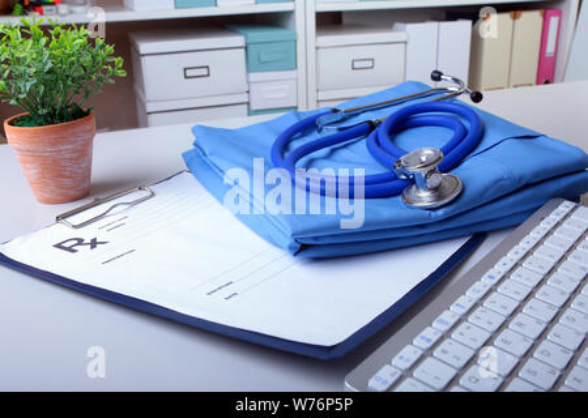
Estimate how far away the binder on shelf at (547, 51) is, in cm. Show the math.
Edges: (552, 8), (545, 84)
Real size ≈ 28.2 cm
Apparent size = √((552 − 545)² + (84 − 8)²) = 76 px
Focal length ≈ 560 px
Distance = focal length × real size ÷ apparent size = 560 × 28.2 ÷ 76 = 207.8 cm
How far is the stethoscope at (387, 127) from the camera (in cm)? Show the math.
Edges: (275, 166), (480, 91)
Real size ≈ 19.2 cm
Apparent size = √((480 − 275)² + (166 − 91)²) = 218 px
Distance = focal length × real size ÷ apparent size = 560 × 19.2 ÷ 218 = 49.3 cm
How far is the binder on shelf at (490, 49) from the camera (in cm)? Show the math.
Edges: (494, 15), (488, 90)
Real size ≈ 27.0 cm
Apparent size = √((494 − 488)² + (90 − 15)²) = 75 px
Distance = focal length × real size ÷ apparent size = 560 × 27.0 ÷ 75 = 201.6 cm
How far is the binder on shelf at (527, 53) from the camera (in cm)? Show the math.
Edges: (528, 11), (523, 85)
Real size ≈ 27.1 cm
Apparent size = √((528 − 523)² + (85 − 11)²) = 74 px
Distance = focal length × real size ÷ apparent size = 560 × 27.1 ÷ 74 = 205.1 cm
